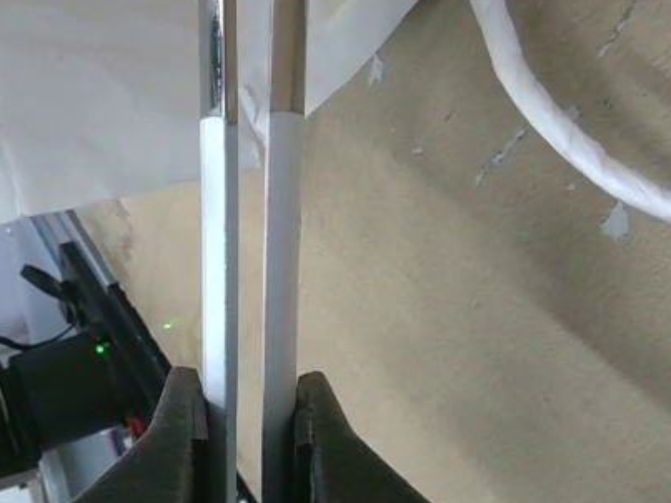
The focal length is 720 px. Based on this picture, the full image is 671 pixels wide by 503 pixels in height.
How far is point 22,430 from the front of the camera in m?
0.375

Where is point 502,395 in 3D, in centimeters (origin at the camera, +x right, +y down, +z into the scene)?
(3.9, 3.4, 17.2)

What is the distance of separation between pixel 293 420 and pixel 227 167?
0.040m

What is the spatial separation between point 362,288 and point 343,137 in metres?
0.043

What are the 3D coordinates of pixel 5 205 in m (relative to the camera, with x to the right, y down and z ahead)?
(-0.077, -0.011, 0.163)

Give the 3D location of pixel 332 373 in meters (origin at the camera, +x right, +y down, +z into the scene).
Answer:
(-0.002, 0.041, 0.237)

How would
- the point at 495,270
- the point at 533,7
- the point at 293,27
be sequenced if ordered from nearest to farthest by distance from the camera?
the point at 293,27
the point at 533,7
the point at 495,270

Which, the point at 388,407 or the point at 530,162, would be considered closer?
the point at 530,162

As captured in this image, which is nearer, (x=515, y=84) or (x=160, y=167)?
(x=515, y=84)

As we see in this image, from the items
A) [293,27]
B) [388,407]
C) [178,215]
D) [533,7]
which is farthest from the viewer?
[178,215]

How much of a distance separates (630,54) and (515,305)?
5.8 cm

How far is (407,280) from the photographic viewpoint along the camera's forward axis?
190mm

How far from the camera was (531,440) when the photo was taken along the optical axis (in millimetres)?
168

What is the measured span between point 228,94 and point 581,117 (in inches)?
2.58

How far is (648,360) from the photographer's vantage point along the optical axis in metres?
0.137

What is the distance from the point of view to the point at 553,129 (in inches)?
5.32

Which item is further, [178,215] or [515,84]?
[178,215]

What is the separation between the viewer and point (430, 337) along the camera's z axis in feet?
0.617

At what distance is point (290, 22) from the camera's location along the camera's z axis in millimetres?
104

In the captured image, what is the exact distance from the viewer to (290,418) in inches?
4.34

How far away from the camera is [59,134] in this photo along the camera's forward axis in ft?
0.534

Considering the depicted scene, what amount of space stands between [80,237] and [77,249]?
1.4cm

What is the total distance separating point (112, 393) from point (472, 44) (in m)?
0.328
